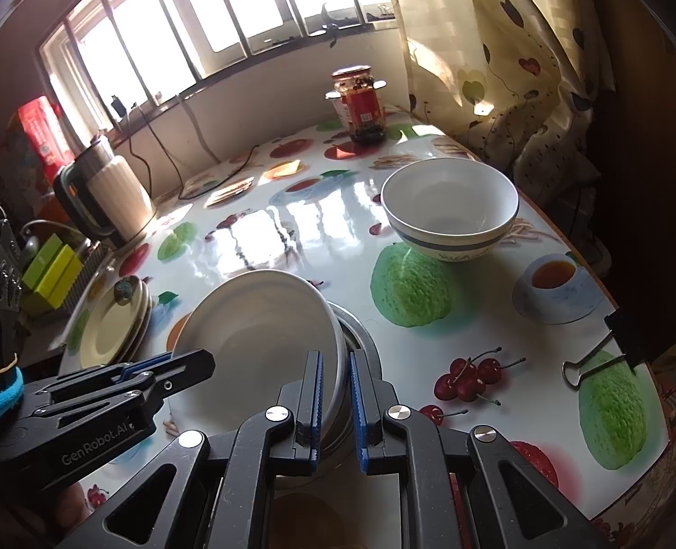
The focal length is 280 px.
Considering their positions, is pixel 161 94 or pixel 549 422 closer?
pixel 549 422

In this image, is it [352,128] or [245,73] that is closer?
[352,128]

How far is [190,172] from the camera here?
2.140 feet

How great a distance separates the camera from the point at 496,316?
0.18 m

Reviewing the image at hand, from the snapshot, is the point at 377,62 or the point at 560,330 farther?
the point at 377,62

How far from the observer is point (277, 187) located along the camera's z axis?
413 mm

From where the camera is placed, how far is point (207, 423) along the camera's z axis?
13.0 centimetres

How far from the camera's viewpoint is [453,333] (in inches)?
7.31

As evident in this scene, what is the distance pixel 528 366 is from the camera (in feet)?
0.49

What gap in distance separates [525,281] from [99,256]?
0.81 metres

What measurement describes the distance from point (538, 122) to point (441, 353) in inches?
21.62

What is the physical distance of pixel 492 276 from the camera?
0.21 metres

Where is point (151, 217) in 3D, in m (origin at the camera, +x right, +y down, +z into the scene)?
(-0.392, -0.126, 0.489)

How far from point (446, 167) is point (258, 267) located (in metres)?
0.21

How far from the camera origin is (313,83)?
1.809 ft

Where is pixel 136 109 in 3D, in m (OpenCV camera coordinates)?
(-0.526, -0.447, 0.499)

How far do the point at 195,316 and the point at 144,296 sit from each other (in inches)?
7.33
